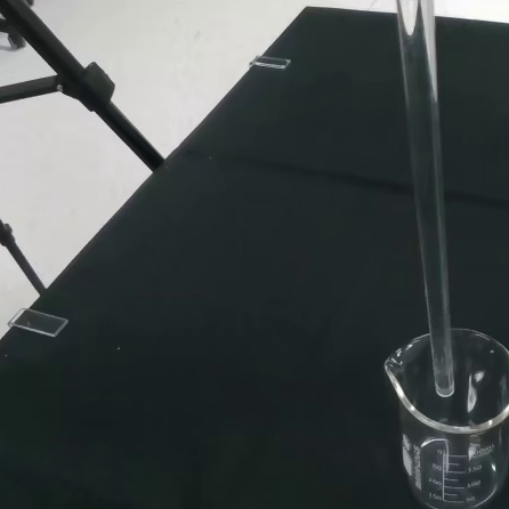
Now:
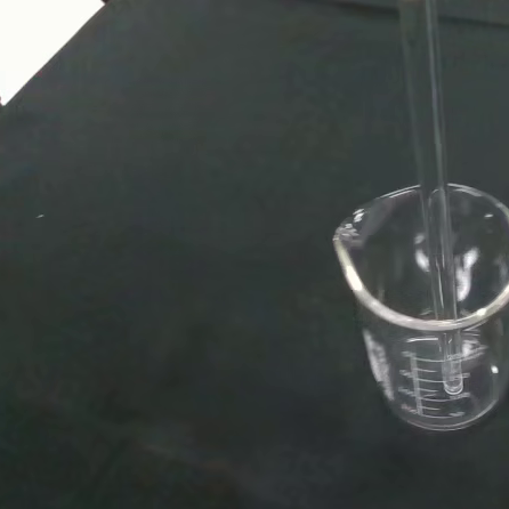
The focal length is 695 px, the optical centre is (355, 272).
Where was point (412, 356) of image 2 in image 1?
[442, 453]
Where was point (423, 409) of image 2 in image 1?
[445, 495]
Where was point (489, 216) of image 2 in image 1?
[492, 351]
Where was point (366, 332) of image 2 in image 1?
[404, 436]
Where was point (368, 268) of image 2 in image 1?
[407, 386]
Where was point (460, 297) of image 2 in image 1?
[472, 410]
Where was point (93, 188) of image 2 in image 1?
[165, 321]
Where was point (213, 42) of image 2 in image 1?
[255, 203]
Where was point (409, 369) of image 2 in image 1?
[438, 463]
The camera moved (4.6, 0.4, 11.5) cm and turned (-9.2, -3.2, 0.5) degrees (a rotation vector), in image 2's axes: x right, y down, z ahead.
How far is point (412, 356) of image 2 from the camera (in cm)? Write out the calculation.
Same point in image 1: (442, 453)
Lens distortion: small
Without the rotation = (442, 453) rotated by (9.2, 3.2, -0.5) degrees = (480, 338)
Disparity in x = 480 − 412 = 68 px
Pixels from centre = 480 − 355 = 125 px
Depth = (focal length × move right − pixels from centre × move ahead) / disparity = (695 × 4.6 − 125 × 11.5) / 68 = (3197 − 1437.5) / 68 = 1759.5 / 68 = 25.9 cm
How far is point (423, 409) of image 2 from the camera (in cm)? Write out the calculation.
Same point in image 1: (445, 495)
Lens distortion: small
Without the rotation = (445, 495) rotated by (9.2, 3.2, -0.5) degrees = (482, 377)
Disparity in x = 482 − 423 = 59 px
Pixels from centre = 482 − 355 = 127 px
Depth = (focal length × move right − pixels from centre × move ahead) / disparity = (695 × 4.6 − 127 × 11.5) / 59 = (3197 − 1460.5) / 59 = 1736.5 / 59 = 29.4 cm
